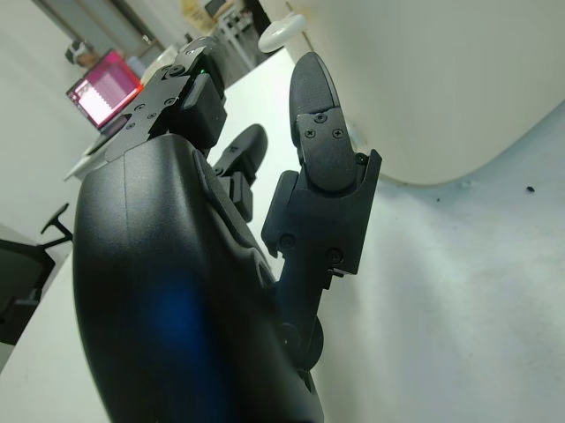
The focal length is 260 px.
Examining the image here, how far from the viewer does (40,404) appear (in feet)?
0.83

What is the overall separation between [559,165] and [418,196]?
0.208 feet

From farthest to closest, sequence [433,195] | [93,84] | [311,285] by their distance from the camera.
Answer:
[93,84], [433,195], [311,285]

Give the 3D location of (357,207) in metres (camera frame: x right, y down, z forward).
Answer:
(0.024, 0.001, 0.077)

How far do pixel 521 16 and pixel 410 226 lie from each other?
0.10 m

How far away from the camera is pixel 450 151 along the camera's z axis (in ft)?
0.42

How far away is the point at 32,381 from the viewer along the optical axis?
29.1cm

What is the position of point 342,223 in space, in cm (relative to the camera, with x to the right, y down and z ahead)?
(2.0, 0.6, 7.6)

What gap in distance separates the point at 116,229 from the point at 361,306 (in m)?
0.12

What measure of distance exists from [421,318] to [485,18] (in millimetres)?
128

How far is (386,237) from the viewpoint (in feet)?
0.50

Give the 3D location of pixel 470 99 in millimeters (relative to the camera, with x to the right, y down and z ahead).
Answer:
(86, -47, 115)

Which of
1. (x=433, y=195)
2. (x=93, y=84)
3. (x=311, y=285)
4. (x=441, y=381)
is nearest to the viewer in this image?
(x=311, y=285)

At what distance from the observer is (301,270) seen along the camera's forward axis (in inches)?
2.89

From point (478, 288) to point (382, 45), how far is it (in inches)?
4.38

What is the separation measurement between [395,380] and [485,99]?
5.10 inches

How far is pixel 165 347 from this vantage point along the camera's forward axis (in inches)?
1.85

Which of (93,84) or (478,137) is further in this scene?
(93,84)

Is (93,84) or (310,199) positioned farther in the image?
(93,84)

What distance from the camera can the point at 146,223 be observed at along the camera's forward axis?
0.183ft

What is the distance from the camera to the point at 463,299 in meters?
0.12

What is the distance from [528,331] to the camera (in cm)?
9.6

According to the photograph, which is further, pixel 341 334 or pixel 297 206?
pixel 341 334
